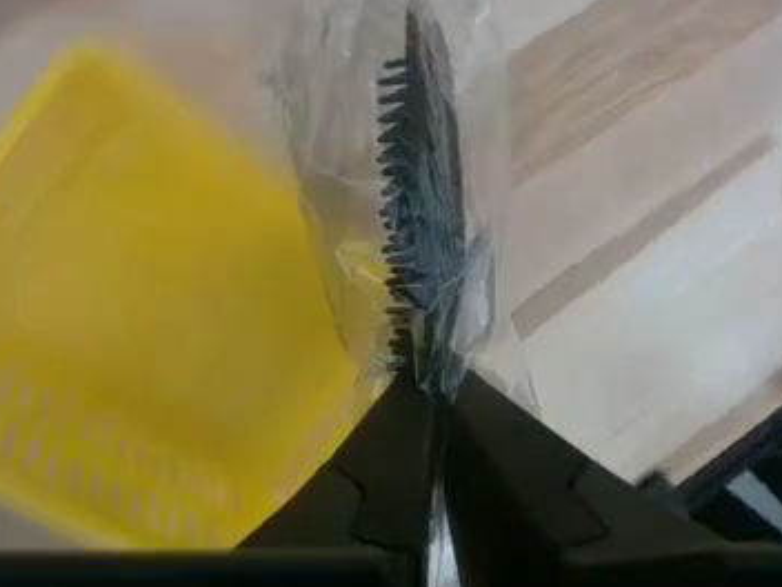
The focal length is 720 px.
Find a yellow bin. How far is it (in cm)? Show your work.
Pixel: (94, 359)
Edges: (9, 503), (260, 167)
Span in the image = sqrt((260 - 9)^2 + (503 - 167)^2) = 419 px
True span: about 13.7 cm
Depth = focal length * true span / span in the image = 720 * 13.7 / 419 = 23.5 cm
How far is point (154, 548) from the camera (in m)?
0.253
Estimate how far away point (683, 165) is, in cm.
29.9
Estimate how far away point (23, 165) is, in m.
0.214
